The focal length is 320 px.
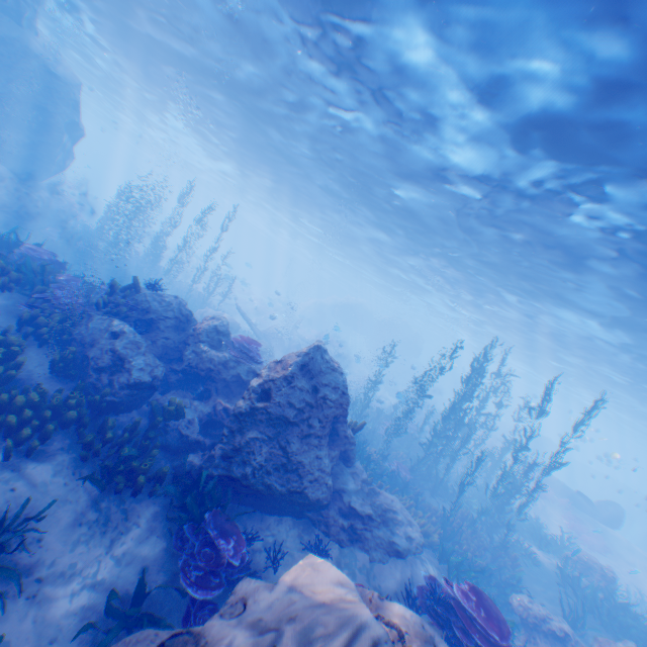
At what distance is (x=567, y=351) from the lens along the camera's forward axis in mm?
26422

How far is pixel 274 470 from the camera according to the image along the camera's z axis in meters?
7.13

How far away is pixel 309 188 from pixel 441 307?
22.3 meters

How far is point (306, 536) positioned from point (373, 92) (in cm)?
1355

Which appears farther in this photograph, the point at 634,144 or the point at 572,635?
the point at 572,635

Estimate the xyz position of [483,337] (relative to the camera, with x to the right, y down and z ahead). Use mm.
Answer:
(20230, 1723, 40844)

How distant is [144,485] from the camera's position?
6926 millimetres

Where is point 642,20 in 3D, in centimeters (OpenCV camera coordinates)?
(556, -528, 564)

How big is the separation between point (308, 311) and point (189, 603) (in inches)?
1558

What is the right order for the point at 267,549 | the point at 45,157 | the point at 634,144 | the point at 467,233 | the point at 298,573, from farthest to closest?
the point at 45,157 → the point at 467,233 → the point at 634,144 → the point at 267,549 → the point at 298,573

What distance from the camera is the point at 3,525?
5.12 m

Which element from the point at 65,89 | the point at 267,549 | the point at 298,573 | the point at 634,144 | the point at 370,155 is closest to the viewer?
the point at 298,573

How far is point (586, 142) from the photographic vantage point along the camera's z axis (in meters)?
8.34

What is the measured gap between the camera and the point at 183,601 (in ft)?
19.2

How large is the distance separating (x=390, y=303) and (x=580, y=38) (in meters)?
55.8

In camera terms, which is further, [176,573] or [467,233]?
[467,233]

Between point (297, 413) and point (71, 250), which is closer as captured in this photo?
point (297, 413)

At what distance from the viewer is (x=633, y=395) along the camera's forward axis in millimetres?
27859

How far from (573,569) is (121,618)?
725 inches

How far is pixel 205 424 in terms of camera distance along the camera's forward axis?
8.90 metres

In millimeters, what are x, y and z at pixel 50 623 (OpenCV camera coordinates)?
(-4111, 4506, 4863)

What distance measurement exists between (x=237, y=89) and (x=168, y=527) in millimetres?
18575

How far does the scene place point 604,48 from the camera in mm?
6305
